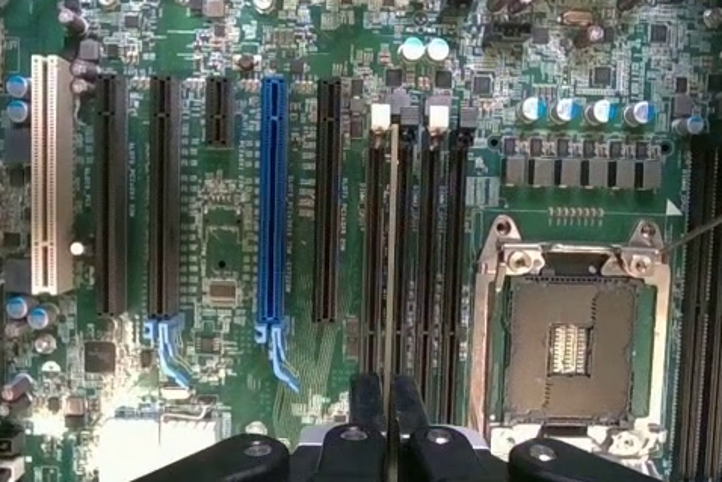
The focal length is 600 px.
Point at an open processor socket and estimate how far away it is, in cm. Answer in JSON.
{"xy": [564, 342], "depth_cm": 22.9}
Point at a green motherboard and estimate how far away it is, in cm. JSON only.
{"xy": [221, 237], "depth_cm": 22.6}
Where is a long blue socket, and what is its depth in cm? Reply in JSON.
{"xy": [271, 198], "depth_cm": 21.7}
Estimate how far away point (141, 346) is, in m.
0.229
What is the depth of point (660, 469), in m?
0.234
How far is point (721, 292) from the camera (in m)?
0.224
